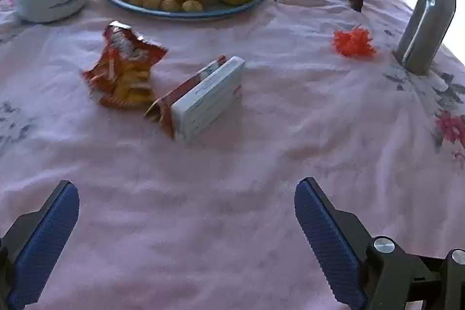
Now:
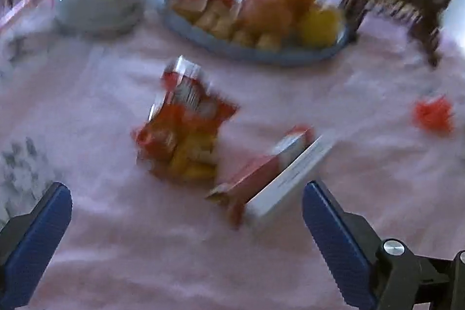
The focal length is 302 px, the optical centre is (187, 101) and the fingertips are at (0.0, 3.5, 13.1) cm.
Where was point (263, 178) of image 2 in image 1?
[184, 90]
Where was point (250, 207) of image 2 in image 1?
[173, 108]
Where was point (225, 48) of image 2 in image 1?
[156, 13]
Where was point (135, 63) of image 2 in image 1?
[84, 35]
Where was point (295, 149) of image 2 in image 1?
[212, 68]
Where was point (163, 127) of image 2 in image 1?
[106, 68]
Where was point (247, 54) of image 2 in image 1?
[175, 15]
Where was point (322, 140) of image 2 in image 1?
[234, 59]
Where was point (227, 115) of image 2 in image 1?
[158, 57]
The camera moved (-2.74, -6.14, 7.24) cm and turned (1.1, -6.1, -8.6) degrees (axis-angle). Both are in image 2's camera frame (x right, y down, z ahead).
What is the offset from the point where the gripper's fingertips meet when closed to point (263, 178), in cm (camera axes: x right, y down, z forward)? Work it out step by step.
Same point in image 1: (184, 90)
Lens distortion: small
Corrected for the turn = (184, 90) rotated by (-1.1, 6.1, 8.6) degrees = (217, 98)
Disparity in y = 98 − 178 = -80 px
Pixels from centre = 98 − 101 = -3 px
Depth = (focal length × move down − pixels from centre × move ahead) / disparity = (302 × (-6.14) − (-3) × 7.24) / (-80) = (-1854.28 − (-21.72)) / (-80) = -1832.56 / (-80) = 22.9 cm
Right of the camera ≈ 6.0 cm
Down from the camera ≈ 6.1 cm
From the fingertips = (right, down, depth) − fingertips = (6.0, 6.1, 22.9) − (0.0, 3.5, 13.1) = (6.0, 2.6, 9.8) cm
Between the fingers? no
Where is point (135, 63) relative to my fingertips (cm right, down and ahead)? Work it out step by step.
Same point in image 1: (84, 35)
Lens distortion: too large to triangulate
Estimated depth ≈ 36.3 cm
Right of the camera ≈ -6.4 cm
Down from the camera ≈ -4.6 cm
From the fingertips = (right, down, depth) − fingertips = (-6.4, -4.6, 36.3) − (0.0, 3.5, 13.1) = (-6.4, -8.1, 23.2) cm
Between the fingers? no
